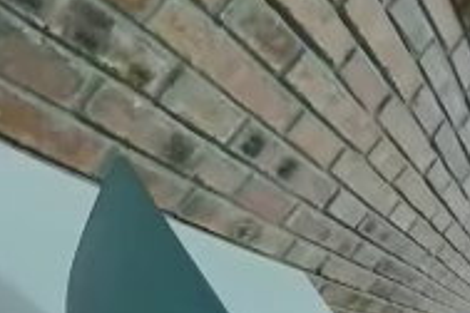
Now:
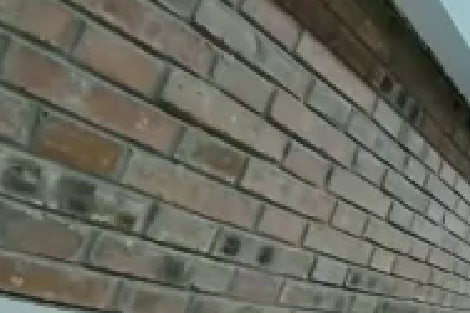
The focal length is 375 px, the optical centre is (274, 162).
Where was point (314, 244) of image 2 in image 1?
[342, 174]
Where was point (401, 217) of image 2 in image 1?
[438, 178]
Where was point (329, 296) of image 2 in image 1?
[337, 236]
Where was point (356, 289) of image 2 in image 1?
[367, 237]
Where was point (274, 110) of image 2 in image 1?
[350, 3]
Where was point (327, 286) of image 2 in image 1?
[338, 224]
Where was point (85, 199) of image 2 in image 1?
[97, 35]
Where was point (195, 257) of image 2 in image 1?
[208, 144]
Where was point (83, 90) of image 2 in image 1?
out of view
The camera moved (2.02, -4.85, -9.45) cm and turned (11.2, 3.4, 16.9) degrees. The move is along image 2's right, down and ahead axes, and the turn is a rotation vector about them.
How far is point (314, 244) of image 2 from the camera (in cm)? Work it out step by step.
In image 1: (342, 174)
Lens distortion: small
Corrected for the turn = (342, 174) rotated by (-11.2, -3.4, -16.9) degrees = (332, 230)
Disparity in x = 332 - 314 = 18 px
Pixels from centre = 332 - 274 = 58 px
Depth = (focal length * move right - pixels from centre * move ahead) / disparity = (375 * 2.02 - 58 * (-9.45)) / 18 = (757.5 - (-548.1)) / 18 = 1305.6 / 18 = 72.5 cm
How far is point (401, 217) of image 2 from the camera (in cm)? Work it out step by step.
In image 1: (438, 178)
Lens distortion: too large to triangulate
Depth: about 91.4 cm
